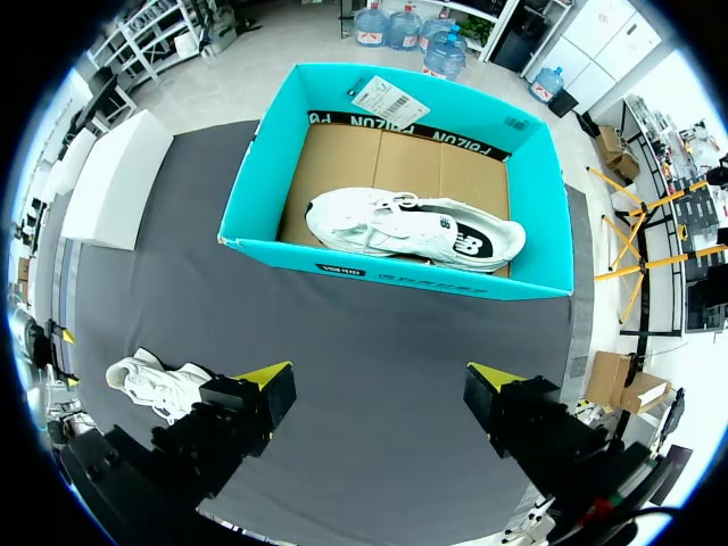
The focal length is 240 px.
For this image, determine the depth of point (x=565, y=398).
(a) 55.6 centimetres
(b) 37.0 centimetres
(b)
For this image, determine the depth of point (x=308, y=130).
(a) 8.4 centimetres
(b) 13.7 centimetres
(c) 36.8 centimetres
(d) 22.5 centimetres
(c)
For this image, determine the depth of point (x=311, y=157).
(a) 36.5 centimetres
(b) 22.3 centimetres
(a)
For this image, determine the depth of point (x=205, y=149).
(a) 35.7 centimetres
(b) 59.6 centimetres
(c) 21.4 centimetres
(a)
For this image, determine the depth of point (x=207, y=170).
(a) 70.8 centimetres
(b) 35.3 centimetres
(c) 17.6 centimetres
(b)
